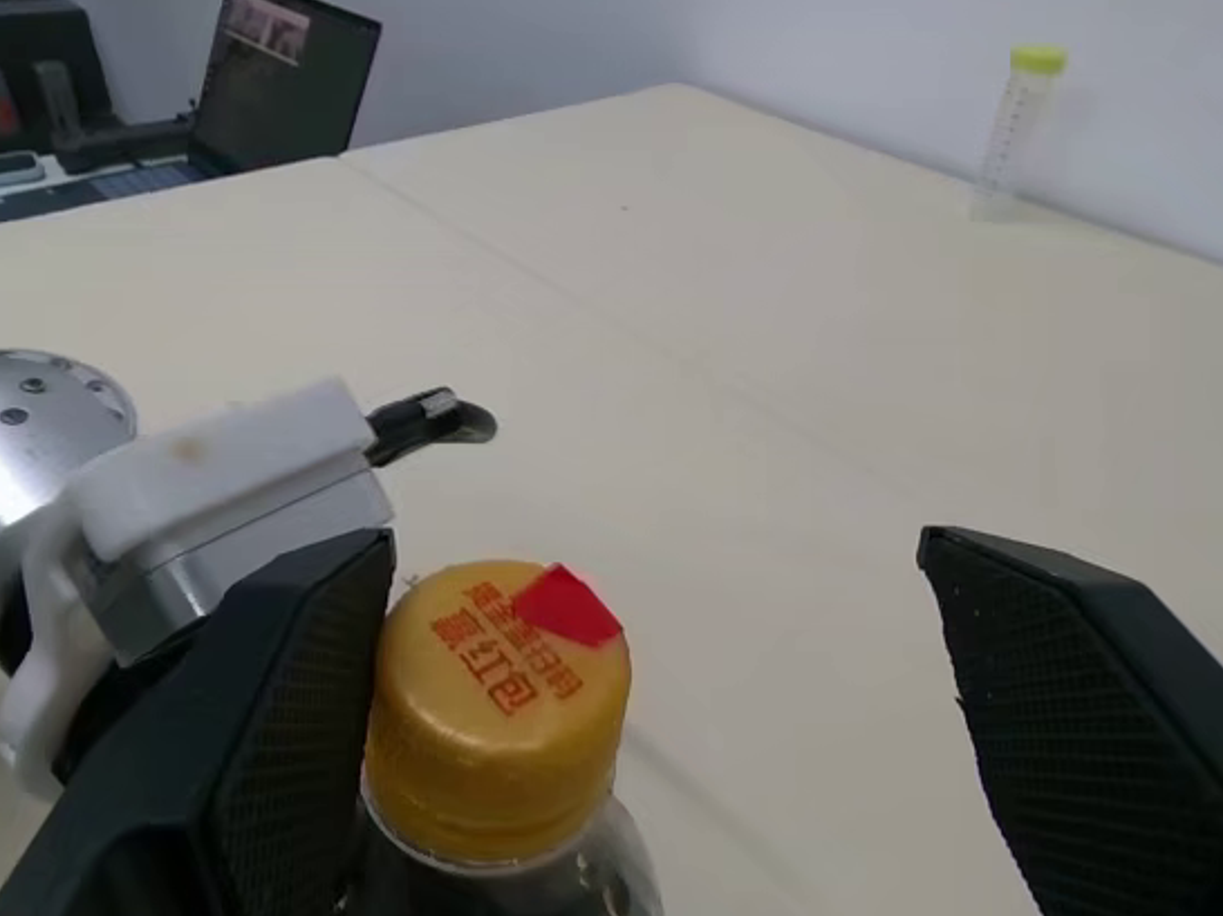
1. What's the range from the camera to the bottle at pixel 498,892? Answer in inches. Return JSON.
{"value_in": 4.0}
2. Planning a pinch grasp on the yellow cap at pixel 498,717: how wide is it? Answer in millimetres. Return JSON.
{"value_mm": 26}
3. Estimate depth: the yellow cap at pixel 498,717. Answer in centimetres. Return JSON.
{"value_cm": 8.9}
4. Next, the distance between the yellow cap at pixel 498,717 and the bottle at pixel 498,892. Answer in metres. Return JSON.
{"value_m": 0.026}
